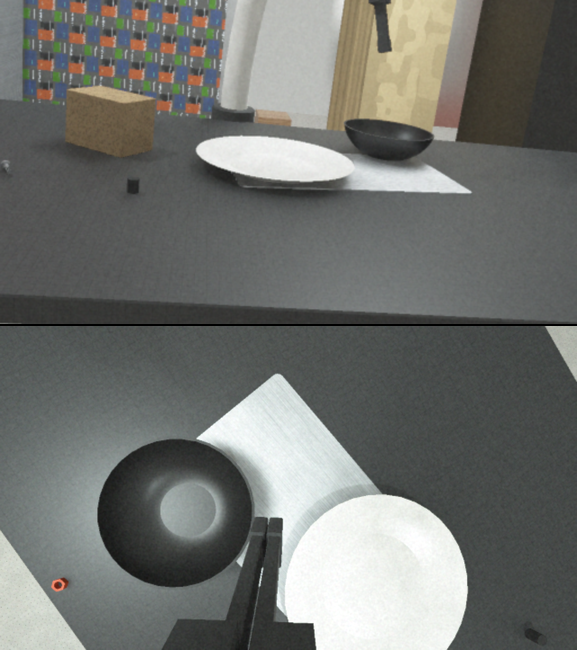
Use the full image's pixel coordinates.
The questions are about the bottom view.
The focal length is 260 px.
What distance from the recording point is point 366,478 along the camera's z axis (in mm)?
356

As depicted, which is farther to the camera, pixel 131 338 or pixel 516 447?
pixel 516 447

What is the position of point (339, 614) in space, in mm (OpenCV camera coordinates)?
(67, 166, 343)

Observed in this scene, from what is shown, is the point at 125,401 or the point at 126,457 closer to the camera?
the point at 126,457

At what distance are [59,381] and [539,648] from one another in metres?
0.739

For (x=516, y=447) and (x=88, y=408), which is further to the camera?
(x=516, y=447)

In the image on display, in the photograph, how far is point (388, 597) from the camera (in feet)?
1.154

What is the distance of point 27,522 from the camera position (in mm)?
308

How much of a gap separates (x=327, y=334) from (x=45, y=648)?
1419mm

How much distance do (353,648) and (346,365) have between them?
1.235 ft

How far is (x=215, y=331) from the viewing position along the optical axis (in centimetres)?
33.8

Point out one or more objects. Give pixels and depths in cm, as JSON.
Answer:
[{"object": "plate", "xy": [378, 578], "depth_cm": 35.1}, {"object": "nut", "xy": [57, 586], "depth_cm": 30.7}, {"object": "cap", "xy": [535, 637], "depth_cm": 36.6}]

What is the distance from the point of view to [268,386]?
34.2cm

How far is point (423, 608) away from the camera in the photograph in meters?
0.355

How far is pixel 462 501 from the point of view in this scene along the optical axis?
1.226ft

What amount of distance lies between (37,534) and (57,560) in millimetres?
38

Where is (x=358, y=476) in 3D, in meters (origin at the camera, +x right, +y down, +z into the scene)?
(0.094, -0.015, 0.354)

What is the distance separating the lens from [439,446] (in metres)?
0.371
